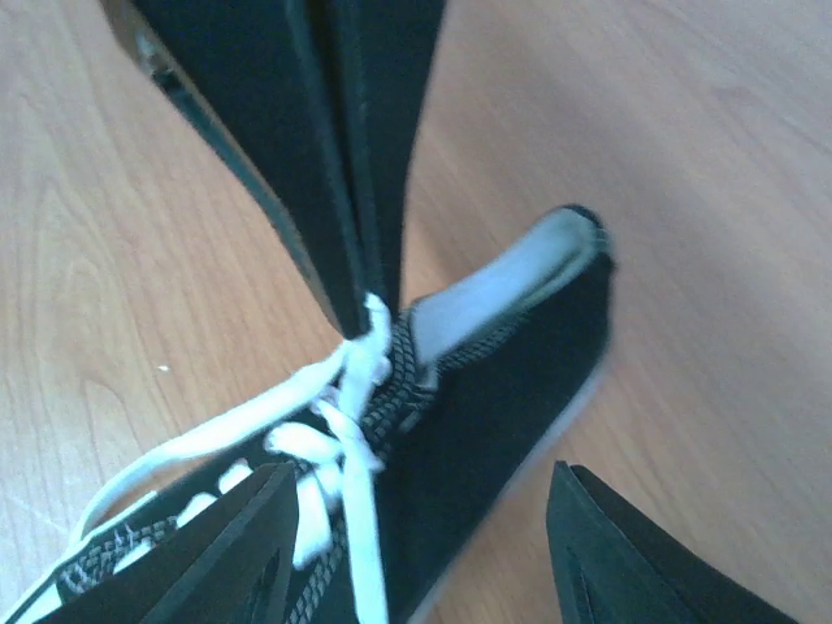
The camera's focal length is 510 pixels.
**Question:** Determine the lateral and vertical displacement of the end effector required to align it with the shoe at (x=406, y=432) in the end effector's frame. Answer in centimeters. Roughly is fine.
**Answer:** 1cm left / 3cm down.

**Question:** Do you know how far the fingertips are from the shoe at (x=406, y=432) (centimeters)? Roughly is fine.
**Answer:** Roughly 6cm.

